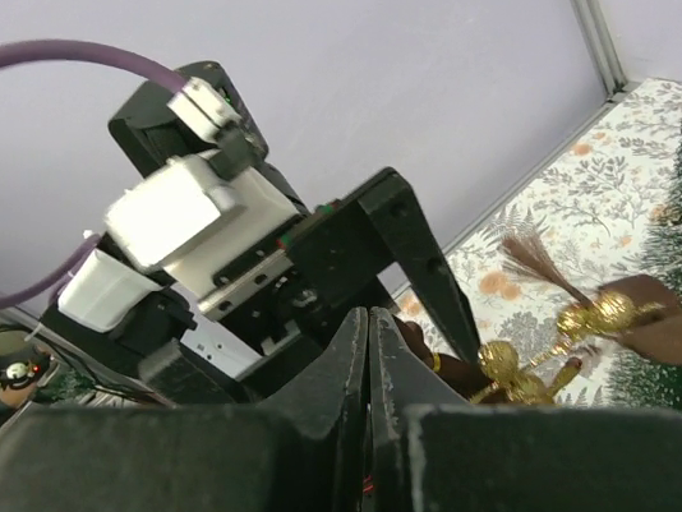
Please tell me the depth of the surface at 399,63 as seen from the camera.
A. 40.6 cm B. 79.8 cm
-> B
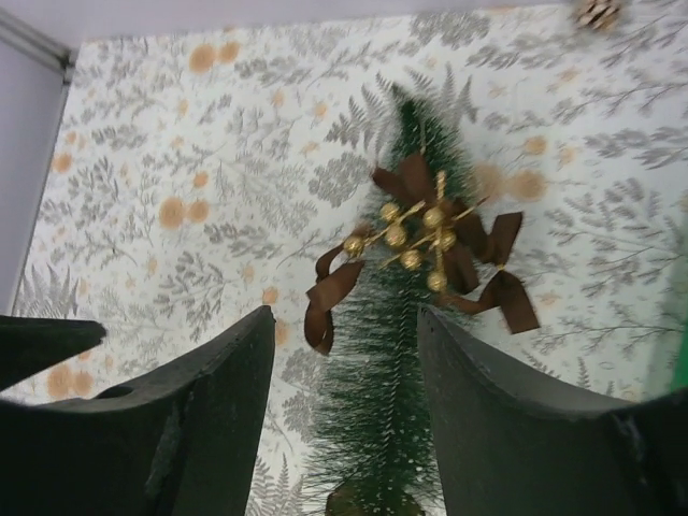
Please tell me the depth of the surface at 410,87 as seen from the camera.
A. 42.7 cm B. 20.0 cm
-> A
